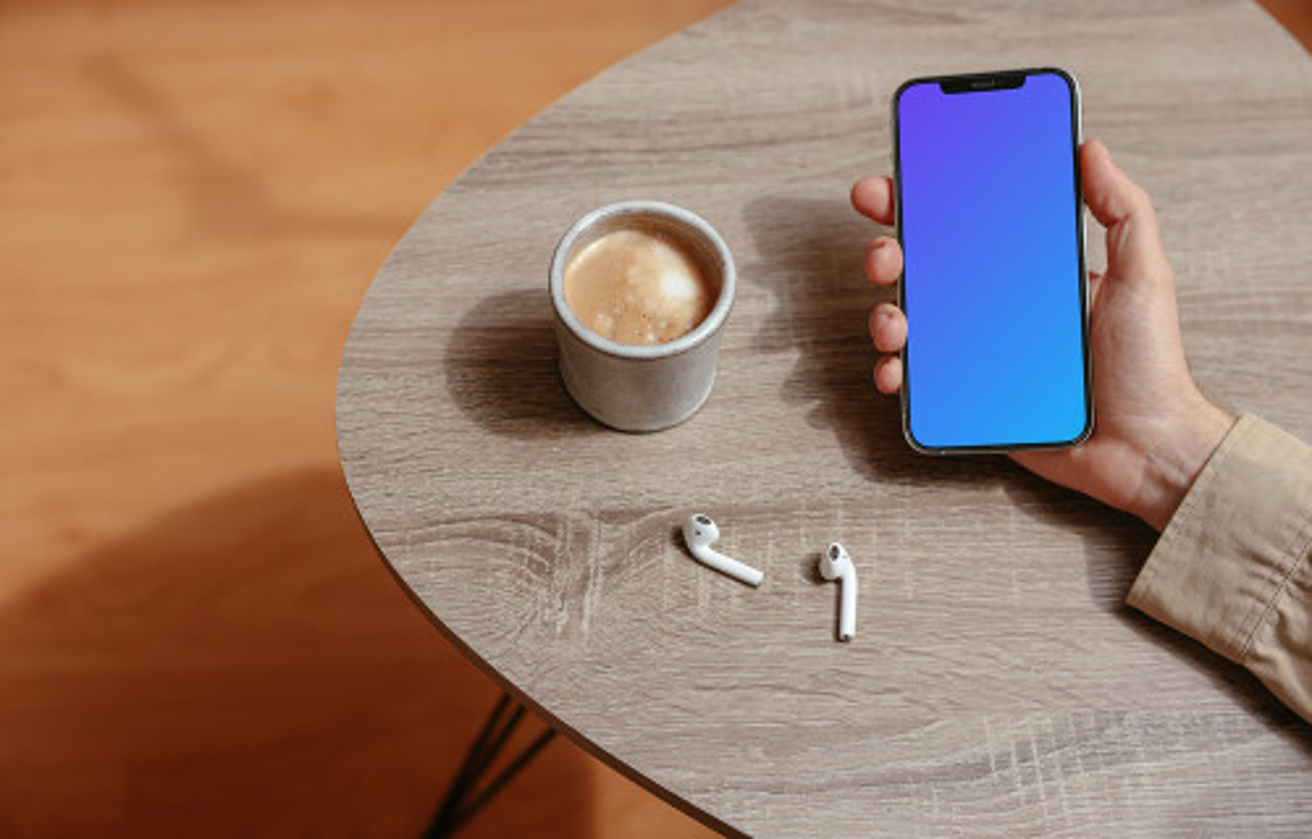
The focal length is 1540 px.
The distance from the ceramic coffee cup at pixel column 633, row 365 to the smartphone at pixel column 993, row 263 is 15.6 cm.
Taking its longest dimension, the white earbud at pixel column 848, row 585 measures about 3.7 cm.
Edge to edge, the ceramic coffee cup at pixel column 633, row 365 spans 6.2 cm.
